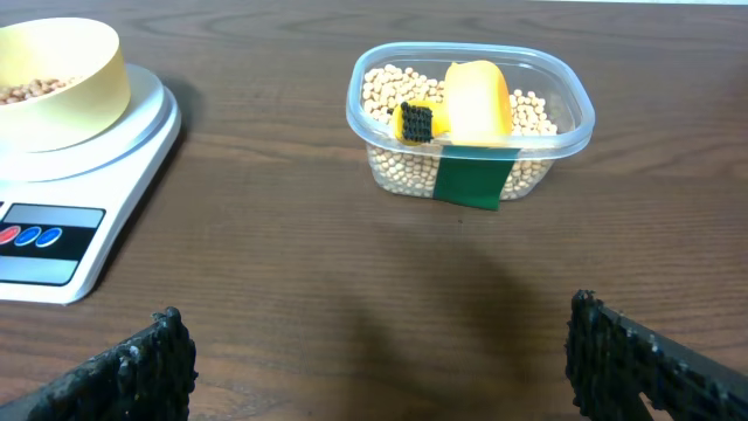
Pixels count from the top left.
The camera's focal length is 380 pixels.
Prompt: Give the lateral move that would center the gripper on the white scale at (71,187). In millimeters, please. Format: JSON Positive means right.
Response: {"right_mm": -210}

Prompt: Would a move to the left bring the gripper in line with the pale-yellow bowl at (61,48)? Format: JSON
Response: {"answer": true}

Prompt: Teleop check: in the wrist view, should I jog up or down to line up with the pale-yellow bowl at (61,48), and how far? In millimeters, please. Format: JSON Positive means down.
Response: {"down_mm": -63}

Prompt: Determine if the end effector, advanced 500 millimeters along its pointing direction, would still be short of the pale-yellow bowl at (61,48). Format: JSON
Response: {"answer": false}

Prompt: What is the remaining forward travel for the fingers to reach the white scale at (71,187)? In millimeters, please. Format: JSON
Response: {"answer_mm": 172}

